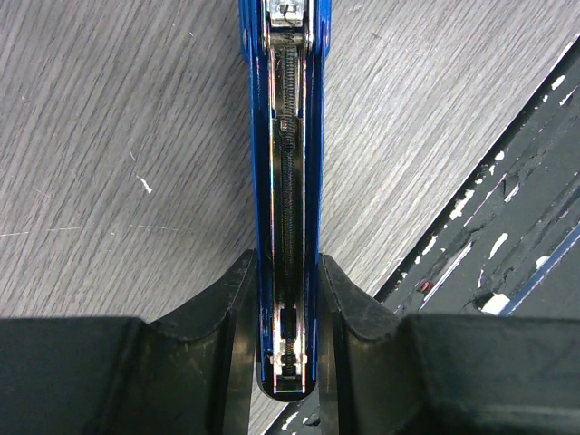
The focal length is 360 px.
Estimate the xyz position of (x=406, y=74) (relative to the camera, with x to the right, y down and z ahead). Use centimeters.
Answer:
(4.6, -5.7, 14.0)

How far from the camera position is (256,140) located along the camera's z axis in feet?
0.39

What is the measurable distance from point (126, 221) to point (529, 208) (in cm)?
18.2

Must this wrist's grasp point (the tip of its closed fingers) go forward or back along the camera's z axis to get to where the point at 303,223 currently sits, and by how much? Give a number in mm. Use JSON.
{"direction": "back", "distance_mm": 24}

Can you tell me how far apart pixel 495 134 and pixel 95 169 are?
6.56 inches

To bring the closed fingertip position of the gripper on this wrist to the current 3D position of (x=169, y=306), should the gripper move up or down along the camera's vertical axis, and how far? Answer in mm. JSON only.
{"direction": "down", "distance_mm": 23}

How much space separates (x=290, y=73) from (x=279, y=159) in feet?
0.09

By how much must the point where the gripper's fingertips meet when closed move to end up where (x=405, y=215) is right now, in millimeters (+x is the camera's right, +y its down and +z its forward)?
(54, -19, 10)

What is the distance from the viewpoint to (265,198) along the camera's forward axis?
0.12m

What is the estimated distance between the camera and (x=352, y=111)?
0.14m

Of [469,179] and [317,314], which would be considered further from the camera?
[469,179]

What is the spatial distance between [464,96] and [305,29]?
0.258 feet

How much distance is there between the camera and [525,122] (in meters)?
0.15

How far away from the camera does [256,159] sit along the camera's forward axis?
0.12m

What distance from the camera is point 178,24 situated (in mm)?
126

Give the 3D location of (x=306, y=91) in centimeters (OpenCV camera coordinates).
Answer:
(0.5, -4.0, 11.2)

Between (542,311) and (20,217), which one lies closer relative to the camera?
(20,217)

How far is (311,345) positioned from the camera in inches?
5.44

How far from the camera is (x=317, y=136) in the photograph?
116 mm

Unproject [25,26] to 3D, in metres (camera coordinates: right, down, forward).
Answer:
(-0.091, -0.066, 0.121)

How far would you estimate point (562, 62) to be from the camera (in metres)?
0.14

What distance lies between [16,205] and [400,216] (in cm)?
16.0

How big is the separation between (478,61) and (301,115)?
0.08 m

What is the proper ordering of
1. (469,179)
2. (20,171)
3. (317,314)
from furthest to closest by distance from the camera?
1. (469,179)
2. (20,171)
3. (317,314)

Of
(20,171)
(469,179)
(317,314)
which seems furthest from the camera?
(469,179)

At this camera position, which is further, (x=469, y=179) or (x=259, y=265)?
(x=469, y=179)

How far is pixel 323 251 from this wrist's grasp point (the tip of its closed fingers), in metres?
0.02
